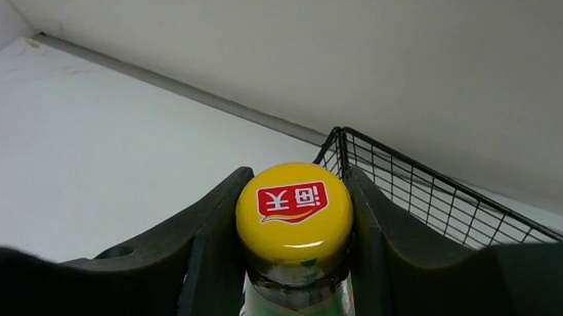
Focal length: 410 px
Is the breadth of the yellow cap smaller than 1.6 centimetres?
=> no
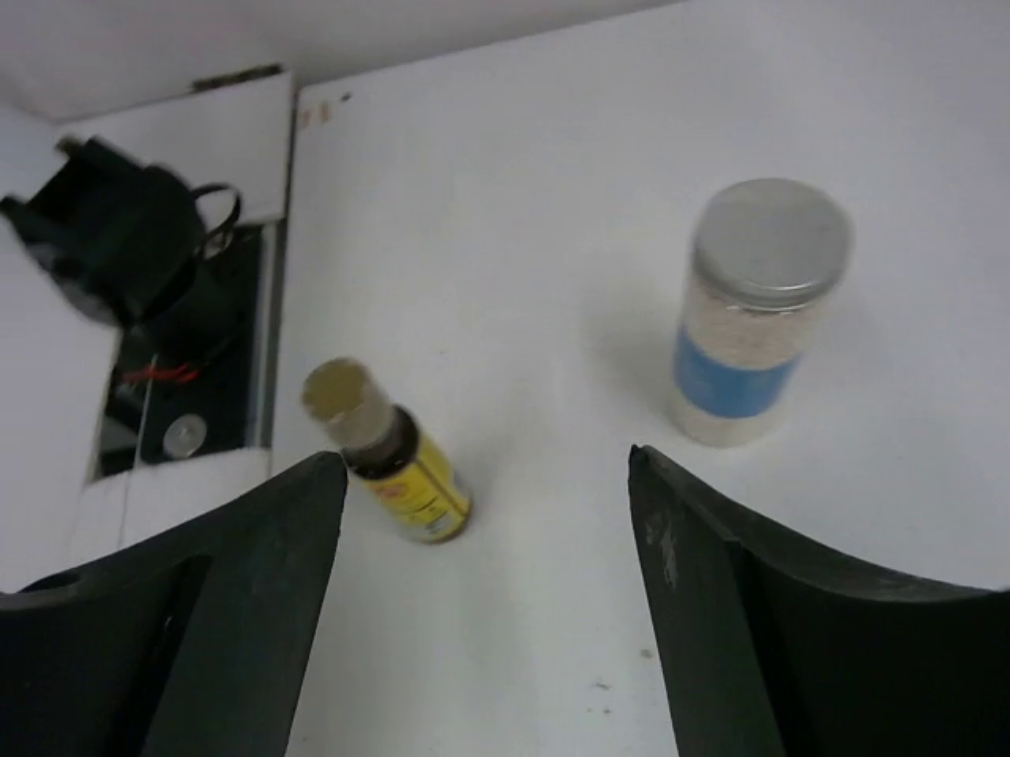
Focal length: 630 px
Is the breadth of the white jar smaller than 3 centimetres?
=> no
